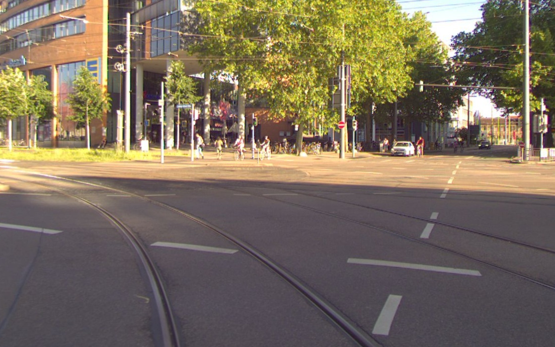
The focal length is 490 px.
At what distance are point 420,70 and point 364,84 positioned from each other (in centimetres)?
2406

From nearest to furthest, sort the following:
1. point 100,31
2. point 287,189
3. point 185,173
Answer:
point 287,189 < point 185,173 < point 100,31

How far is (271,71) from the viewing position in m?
43.5

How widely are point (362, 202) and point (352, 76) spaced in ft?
119

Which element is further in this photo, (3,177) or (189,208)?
(3,177)

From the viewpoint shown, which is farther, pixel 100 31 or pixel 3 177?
pixel 100 31

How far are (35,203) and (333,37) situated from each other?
102ft

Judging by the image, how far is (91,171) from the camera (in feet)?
62.8

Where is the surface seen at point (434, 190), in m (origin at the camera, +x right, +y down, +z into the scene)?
(4.46, 0.46, 14.52)

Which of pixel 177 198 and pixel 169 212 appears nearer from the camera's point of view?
pixel 169 212

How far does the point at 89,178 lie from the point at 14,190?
14.7 feet

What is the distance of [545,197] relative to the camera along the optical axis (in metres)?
13.5

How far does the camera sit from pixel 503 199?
1268cm

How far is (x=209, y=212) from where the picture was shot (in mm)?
9570

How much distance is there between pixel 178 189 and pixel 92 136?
48.5 meters

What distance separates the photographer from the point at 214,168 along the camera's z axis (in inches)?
859

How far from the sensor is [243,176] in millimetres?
18037

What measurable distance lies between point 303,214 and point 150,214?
292cm

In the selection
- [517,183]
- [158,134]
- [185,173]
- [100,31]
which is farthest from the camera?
[158,134]

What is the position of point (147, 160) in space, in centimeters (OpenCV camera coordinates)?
(-728, -68, 2710)

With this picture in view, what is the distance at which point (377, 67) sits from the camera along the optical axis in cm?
4806

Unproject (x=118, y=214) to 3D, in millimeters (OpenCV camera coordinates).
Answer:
(-3021, 743, 9209)

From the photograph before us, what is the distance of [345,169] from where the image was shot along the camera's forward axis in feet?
73.1
